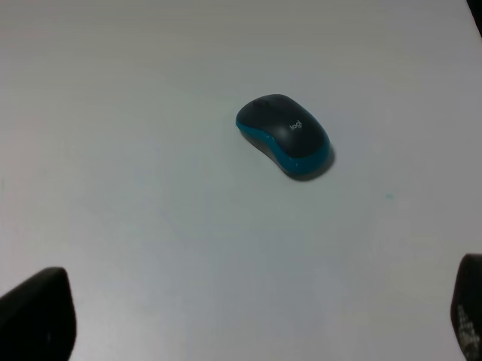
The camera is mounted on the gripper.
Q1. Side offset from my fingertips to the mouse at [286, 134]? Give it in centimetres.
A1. Right 3.3 cm.

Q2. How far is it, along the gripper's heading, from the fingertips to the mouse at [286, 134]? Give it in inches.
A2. 10.7 in.

